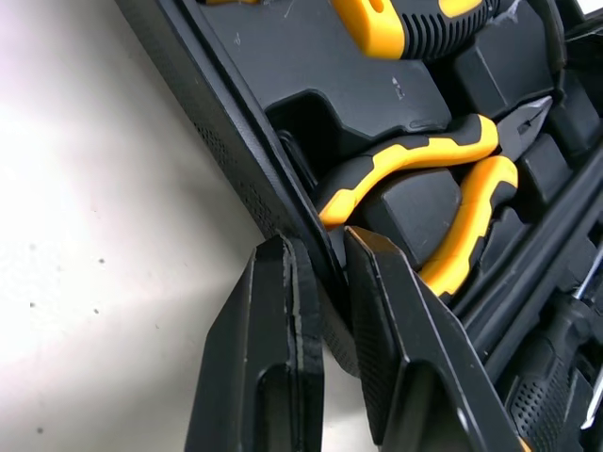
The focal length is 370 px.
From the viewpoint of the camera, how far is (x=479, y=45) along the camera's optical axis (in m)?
0.147

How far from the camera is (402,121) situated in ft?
0.387

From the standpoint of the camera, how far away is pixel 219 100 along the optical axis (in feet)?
0.303

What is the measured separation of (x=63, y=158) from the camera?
0.100 metres

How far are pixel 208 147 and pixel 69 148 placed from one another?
0.038 metres

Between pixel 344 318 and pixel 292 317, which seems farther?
pixel 344 318

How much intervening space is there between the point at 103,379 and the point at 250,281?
0.175 ft

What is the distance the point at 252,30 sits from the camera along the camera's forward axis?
9.4cm

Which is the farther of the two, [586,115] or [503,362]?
[586,115]

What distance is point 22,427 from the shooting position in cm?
8.3

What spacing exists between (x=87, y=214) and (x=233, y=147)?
43mm

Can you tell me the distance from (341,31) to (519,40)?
0.098m

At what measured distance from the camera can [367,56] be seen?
0.119m

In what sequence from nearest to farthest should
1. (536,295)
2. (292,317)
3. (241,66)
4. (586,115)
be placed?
1. (292,317)
2. (241,66)
3. (536,295)
4. (586,115)

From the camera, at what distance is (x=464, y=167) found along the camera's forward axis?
0.453 ft

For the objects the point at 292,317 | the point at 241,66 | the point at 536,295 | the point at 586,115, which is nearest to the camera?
the point at 292,317

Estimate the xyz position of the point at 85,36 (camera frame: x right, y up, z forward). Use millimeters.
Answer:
(-64, 56, 109)

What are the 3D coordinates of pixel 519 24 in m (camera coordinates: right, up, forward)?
(0.097, 0.089, 0.163)

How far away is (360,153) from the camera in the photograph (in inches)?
4.42

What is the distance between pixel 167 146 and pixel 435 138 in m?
0.085

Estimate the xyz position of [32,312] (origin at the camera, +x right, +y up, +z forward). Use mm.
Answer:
(-66, -21, 89)

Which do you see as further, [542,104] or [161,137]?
[542,104]

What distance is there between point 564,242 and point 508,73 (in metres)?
0.073
